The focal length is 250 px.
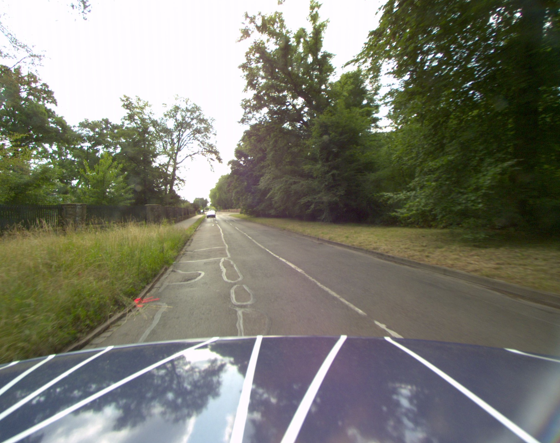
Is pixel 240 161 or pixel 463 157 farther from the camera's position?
pixel 240 161

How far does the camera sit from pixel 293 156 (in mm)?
24134

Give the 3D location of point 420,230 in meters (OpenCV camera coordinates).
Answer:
(7.75, 0.49, 14.58)

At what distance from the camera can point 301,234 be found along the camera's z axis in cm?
1567

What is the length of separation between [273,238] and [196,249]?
4711 millimetres

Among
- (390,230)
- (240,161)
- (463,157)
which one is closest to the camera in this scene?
(463,157)

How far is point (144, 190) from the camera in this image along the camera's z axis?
1082 inches

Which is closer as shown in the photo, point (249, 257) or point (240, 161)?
point (249, 257)

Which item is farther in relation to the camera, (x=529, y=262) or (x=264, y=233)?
(x=264, y=233)

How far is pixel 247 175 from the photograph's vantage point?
35.2 metres

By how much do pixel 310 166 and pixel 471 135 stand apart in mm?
13514

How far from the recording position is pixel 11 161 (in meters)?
13.0

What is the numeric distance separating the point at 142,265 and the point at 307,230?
39.3 ft

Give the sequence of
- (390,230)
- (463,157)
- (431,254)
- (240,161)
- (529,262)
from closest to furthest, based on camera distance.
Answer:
(529,262) → (431,254) → (463,157) → (390,230) → (240,161)

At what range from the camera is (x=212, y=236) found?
15.9 meters

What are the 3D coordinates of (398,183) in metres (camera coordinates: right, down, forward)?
(7.05, -2.29, 15.58)

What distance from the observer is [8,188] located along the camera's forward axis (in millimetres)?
12812

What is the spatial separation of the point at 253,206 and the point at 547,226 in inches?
1366

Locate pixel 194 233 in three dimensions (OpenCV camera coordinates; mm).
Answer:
(-6541, 905, 18441)

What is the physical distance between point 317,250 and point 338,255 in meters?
1.29

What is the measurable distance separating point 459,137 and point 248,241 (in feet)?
31.3

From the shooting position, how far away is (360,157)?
63.4ft

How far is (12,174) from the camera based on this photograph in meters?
13.9
